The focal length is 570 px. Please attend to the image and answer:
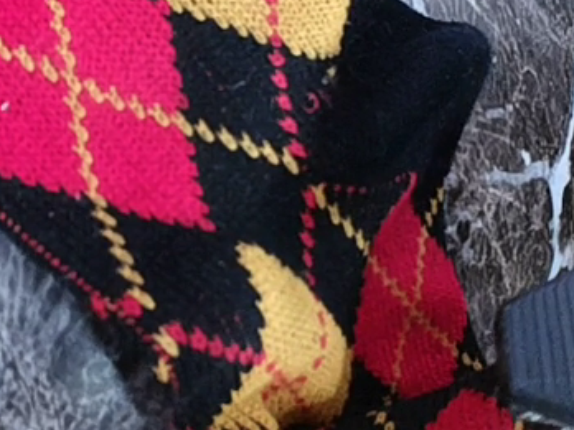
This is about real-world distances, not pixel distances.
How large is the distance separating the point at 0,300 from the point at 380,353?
0.07 m

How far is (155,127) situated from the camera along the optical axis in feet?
0.26

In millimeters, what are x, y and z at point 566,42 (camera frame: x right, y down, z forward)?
(93, -56, 166)

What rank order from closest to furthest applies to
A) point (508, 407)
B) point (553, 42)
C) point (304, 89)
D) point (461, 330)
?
1. point (508, 407)
2. point (304, 89)
3. point (461, 330)
4. point (553, 42)

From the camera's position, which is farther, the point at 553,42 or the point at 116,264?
the point at 553,42

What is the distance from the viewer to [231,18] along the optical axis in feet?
0.27

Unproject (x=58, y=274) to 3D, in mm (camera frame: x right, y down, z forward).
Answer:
(-33, 9, 76)

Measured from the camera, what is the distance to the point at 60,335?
7.8 cm

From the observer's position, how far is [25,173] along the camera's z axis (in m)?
0.07

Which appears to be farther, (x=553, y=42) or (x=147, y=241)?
(x=553, y=42)

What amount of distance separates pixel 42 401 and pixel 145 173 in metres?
0.04

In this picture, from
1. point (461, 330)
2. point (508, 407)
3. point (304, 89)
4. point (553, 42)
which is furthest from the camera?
point (553, 42)

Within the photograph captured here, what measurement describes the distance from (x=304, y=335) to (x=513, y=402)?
0.03m

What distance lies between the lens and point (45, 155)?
71 millimetres

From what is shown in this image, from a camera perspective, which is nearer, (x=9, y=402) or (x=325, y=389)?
(x=9, y=402)

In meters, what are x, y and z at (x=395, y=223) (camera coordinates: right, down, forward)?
(0.020, 0.002, 0.105)

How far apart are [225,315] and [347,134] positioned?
0.04 meters

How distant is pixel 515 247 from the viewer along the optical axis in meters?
0.15

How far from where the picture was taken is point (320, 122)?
93 millimetres

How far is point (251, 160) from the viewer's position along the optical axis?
0.09 m

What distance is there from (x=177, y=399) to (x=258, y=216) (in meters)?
0.03

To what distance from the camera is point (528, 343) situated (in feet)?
0.24

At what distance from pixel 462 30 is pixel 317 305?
2.31 inches
